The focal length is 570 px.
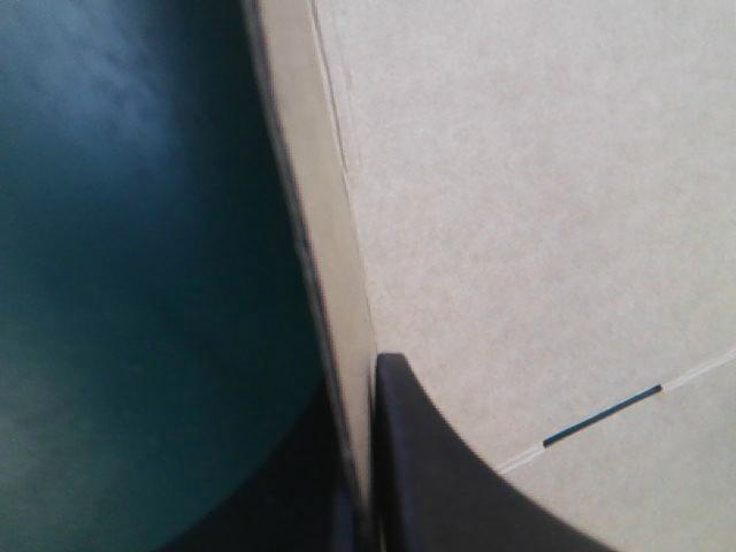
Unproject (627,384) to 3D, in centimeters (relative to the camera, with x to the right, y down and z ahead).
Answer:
(10.7, 5.6, 23.3)

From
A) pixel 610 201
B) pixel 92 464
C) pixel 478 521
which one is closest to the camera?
pixel 478 521

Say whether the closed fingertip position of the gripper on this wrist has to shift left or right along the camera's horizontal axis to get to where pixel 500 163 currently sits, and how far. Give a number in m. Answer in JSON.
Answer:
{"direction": "right", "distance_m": 0.046}

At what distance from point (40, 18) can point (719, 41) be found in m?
0.236

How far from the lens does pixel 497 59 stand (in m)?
0.190

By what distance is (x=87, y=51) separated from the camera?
0.144 meters

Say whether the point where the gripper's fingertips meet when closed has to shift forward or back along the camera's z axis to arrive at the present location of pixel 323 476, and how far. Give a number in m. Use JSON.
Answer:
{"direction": "back", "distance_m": 0.046}

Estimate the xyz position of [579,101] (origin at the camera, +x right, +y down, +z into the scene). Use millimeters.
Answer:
(77, -52, 204)

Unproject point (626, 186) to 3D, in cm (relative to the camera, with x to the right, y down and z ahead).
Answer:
(10.0, -2.3, 21.8)

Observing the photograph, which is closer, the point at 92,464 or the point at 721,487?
the point at 92,464

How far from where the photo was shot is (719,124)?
0.761 feet

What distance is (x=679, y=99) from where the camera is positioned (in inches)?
8.74

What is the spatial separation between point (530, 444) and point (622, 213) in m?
0.095

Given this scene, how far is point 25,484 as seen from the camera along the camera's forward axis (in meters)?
0.157

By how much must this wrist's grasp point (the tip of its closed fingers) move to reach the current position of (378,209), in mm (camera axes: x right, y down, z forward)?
(3, -44, 61)

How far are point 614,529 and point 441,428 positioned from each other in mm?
206

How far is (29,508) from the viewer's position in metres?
0.159

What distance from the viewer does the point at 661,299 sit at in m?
0.234

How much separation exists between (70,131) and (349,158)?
0.248ft

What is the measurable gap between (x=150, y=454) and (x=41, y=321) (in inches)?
1.96

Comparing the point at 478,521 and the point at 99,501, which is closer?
the point at 478,521

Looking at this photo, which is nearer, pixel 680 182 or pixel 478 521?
pixel 478 521

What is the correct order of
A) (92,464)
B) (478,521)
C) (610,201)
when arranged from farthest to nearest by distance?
(610,201) > (92,464) > (478,521)

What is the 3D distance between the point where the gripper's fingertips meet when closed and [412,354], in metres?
0.075

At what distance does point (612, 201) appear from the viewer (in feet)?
0.711

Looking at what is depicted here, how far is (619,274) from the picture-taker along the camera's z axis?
22.3 cm
